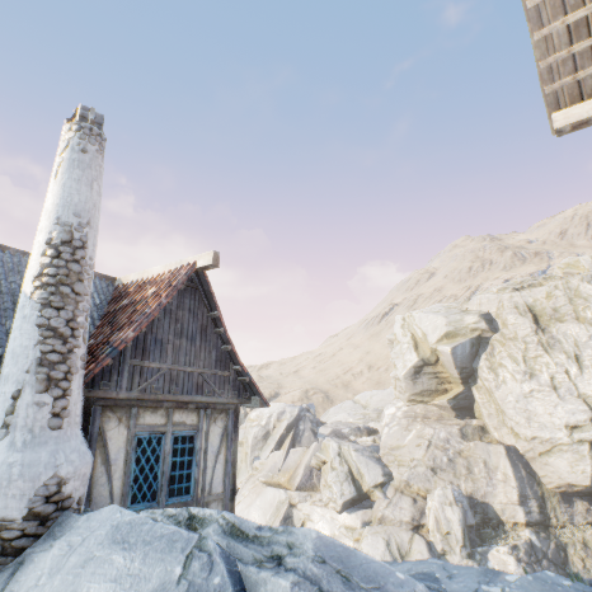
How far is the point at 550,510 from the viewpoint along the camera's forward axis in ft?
87.6

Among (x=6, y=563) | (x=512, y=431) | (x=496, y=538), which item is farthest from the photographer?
(x=512, y=431)

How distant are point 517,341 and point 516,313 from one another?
244 centimetres

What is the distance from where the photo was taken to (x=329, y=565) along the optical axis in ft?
15.4

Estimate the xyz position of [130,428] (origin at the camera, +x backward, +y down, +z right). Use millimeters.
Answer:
(-7191, 2437, -3070)

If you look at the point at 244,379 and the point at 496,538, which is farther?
the point at 496,538

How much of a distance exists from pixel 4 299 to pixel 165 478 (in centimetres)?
458

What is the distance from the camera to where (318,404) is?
54193 mm

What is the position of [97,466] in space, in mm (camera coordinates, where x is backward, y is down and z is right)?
(-6585, 2897, -3392)

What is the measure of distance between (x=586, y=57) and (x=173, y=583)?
8.16 metres

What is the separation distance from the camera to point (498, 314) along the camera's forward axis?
115 ft

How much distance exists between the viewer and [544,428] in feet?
93.7

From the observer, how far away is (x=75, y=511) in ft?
18.0

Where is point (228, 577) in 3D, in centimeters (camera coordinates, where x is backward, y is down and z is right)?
(-432, 302, -75)

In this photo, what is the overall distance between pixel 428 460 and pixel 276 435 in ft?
41.4

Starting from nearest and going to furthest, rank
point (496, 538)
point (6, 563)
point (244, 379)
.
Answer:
point (6, 563), point (244, 379), point (496, 538)

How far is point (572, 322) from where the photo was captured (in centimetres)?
3032

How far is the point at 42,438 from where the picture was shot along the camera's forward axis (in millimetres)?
5318

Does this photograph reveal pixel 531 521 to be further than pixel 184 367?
Yes

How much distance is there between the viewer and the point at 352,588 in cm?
456

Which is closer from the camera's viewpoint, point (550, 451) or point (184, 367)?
point (184, 367)

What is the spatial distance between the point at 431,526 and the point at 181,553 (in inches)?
1026

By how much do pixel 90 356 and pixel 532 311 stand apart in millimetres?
33636
